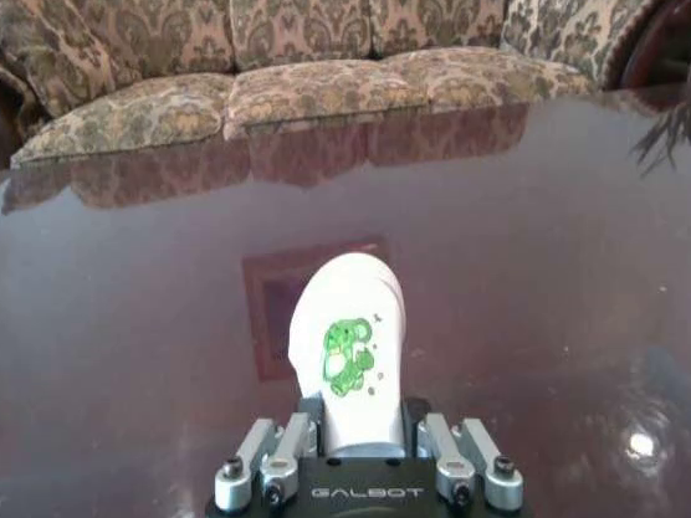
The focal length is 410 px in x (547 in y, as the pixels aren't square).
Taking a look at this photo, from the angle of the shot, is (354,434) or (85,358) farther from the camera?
(85,358)

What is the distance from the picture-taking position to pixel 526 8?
1.614m

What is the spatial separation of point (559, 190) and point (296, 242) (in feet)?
1.148

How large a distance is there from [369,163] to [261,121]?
1.787 feet

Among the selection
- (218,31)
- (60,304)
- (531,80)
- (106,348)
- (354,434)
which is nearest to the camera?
(354,434)

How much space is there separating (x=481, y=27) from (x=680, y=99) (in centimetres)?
102.6

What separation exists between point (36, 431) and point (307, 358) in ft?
0.728

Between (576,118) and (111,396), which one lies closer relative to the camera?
(111,396)

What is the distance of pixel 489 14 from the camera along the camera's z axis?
170.3 centimetres

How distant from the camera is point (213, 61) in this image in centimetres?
156.2

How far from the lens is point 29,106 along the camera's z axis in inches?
42.59

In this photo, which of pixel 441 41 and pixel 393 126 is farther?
pixel 441 41

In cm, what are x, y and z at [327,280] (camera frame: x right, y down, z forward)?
(-1.1, 0.9, 23.7)

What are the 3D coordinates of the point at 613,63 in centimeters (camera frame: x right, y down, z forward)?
(79.6, -43.4, 123.5)

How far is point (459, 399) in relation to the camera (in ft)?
0.953

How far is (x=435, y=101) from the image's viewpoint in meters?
1.187

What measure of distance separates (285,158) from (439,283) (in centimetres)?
36.6

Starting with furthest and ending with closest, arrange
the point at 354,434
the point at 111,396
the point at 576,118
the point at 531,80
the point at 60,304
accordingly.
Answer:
the point at 531,80 → the point at 576,118 → the point at 60,304 → the point at 111,396 → the point at 354,434

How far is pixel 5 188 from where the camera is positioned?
63.7cm

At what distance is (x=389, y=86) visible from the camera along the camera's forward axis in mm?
1200

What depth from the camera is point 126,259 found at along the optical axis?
1.507ft

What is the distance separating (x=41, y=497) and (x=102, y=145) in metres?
0.969

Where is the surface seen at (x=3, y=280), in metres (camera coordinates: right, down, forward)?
(-0.380, 0.018, 0.433)
